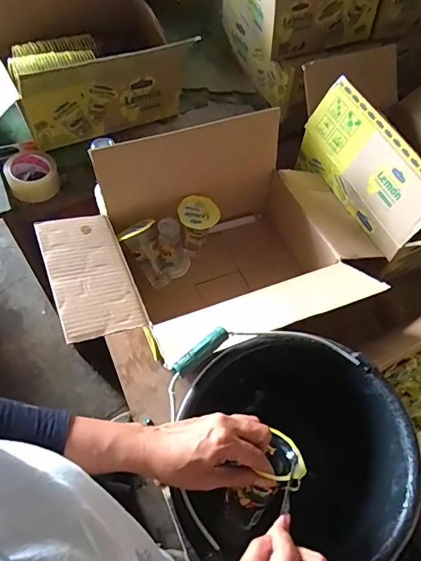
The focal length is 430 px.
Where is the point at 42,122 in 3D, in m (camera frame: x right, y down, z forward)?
(-0.336, -0.317, 0.854)

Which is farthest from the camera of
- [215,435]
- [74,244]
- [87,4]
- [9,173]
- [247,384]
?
[87,4]

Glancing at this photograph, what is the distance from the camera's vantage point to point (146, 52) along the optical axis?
0.80 m

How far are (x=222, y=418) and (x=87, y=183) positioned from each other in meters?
0.70

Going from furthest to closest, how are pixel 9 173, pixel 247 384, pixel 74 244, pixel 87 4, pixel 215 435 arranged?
pixel 87 4 > pixel 9 173 > pixel 74 244 > pixel 247 384 > pixel 215 435

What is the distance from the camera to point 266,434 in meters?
0.42

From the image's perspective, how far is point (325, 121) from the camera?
0.84 m

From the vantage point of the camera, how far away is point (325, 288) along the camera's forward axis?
70.1 cm

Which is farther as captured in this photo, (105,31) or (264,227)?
(105,31)

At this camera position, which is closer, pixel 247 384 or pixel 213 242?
pixel 247 384

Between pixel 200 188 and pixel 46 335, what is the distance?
92.8 centimetres

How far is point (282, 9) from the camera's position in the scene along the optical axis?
2.695 ft

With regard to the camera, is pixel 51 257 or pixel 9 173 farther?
pixel 9 173

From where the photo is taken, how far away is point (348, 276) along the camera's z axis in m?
0.70

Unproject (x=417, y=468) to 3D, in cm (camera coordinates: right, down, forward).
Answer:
(22.8, 20.8, 47.0)

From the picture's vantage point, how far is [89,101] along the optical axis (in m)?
0.88

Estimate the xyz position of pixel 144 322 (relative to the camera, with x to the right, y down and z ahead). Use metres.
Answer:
(-0.099, 0.063, 0.639)

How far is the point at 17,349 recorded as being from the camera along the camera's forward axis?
55.91 inches

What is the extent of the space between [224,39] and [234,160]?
653 millimetres

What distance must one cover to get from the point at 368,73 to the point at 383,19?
0.419 ft

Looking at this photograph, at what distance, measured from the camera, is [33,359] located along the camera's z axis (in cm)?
141.7

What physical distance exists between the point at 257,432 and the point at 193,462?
2.70 inches

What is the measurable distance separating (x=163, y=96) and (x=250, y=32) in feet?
0.84
